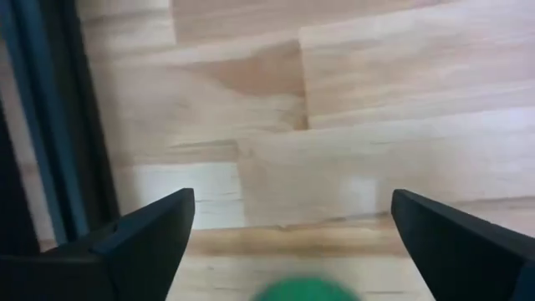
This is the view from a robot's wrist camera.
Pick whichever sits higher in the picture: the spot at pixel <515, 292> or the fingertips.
The fingertips.
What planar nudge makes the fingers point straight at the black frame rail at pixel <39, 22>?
0.107 m left and 0.069 m up.
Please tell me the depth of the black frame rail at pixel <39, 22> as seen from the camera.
0.112 m.
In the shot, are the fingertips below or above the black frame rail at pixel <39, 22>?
Below.
